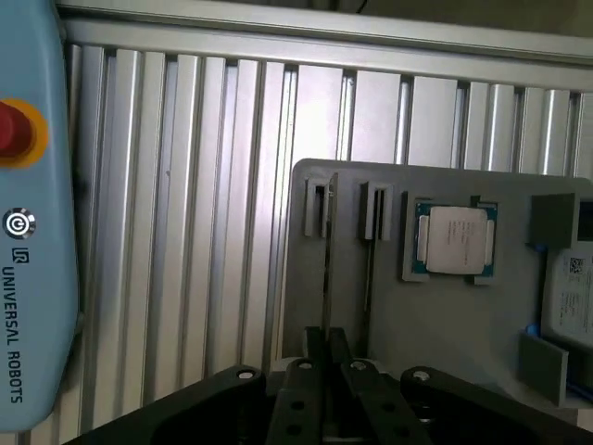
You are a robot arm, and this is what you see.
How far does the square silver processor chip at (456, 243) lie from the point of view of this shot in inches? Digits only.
9.0

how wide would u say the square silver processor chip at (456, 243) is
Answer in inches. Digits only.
1.5

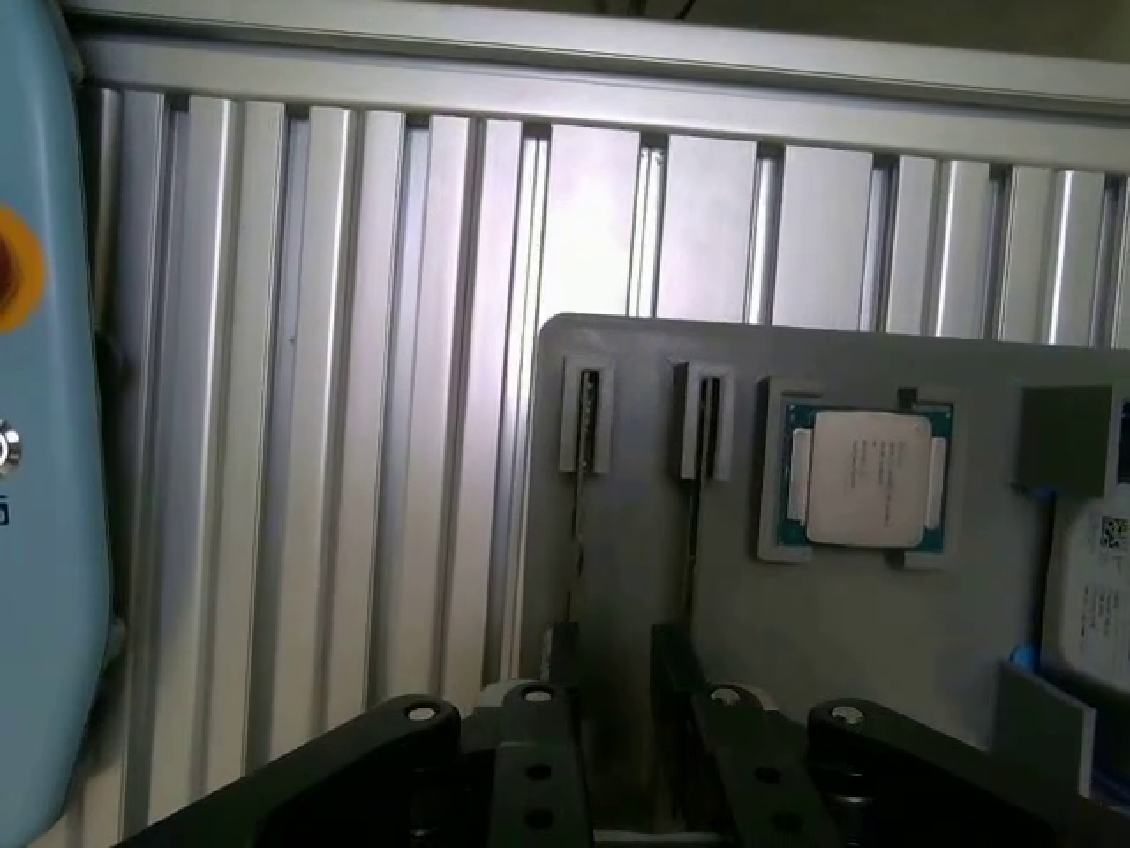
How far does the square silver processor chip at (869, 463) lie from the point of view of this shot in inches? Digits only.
8.5

